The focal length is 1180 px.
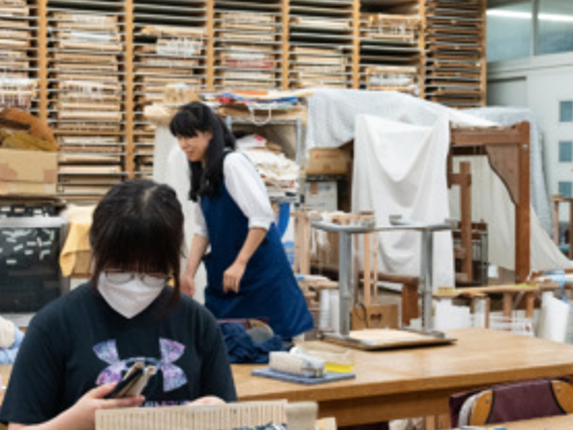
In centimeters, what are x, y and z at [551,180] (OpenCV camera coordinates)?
(215, -28, 959)

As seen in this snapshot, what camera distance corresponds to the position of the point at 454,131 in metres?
7.48

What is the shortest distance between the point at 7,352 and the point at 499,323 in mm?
3058

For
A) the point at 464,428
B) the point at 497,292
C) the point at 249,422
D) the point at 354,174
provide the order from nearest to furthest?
the point at 249,422
the point at 464,428
the point at 497,292
the point at 354,174

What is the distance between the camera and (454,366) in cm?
380

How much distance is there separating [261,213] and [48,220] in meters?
1.39

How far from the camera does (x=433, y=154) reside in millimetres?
7186

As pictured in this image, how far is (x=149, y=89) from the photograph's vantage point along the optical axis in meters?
8.39

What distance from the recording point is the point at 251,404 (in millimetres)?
2042

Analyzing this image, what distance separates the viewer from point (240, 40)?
8.72m

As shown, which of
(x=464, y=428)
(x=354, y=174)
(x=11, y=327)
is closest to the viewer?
(x=464, y=428)

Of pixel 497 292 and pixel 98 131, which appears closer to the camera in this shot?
pixel 497 292

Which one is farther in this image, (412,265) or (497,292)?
(412,265)

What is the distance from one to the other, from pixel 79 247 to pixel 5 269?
359 mm

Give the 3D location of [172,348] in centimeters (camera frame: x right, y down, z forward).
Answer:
(-24, 28, 245)

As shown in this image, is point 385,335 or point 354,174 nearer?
point 385,335

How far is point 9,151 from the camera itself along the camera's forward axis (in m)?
5.79

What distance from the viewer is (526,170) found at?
23.0ft

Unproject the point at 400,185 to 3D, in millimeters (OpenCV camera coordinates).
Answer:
(700, -183, 7250)

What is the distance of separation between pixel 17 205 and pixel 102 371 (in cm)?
363

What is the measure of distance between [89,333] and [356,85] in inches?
275

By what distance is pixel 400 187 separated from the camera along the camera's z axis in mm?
7254

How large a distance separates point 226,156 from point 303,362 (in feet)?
4.45
